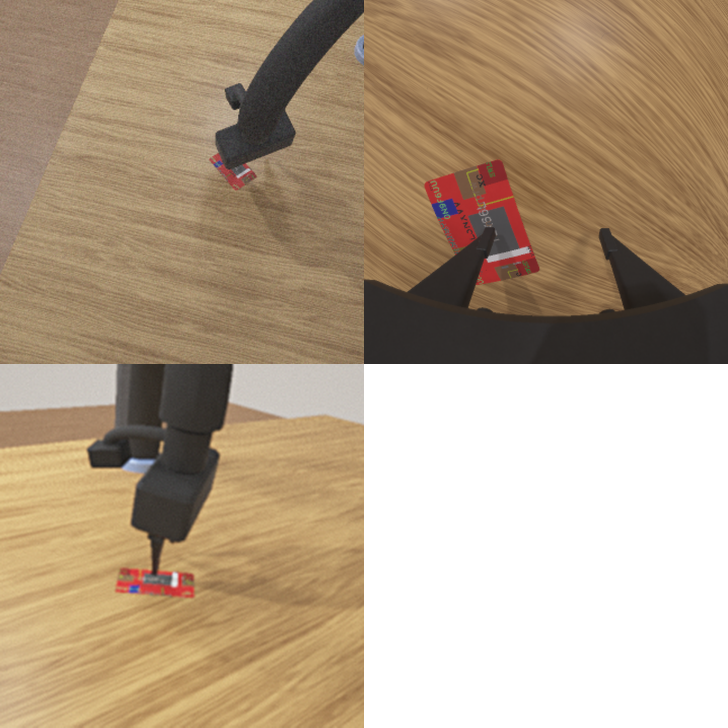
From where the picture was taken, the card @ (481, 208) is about 5 inches away.
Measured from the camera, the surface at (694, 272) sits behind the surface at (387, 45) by 4 inches.
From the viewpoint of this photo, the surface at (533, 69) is 4 inches away.
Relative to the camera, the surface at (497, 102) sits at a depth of 4 inches.
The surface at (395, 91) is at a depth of 4 inches.
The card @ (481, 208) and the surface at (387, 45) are 5 inches apart.
